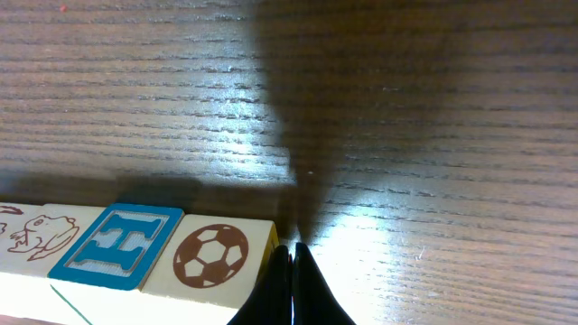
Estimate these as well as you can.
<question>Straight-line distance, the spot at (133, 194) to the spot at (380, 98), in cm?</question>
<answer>about 8.4cm</answer>
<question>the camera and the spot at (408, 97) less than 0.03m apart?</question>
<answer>no</answer>
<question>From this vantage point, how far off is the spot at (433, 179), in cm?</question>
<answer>about 7.2cm</answer>
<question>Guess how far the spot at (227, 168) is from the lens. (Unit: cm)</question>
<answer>about 8.3cm</answer>
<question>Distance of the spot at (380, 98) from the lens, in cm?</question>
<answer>about 6.3cm</answer>
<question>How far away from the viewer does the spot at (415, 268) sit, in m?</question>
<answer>about 0.094m</answer>
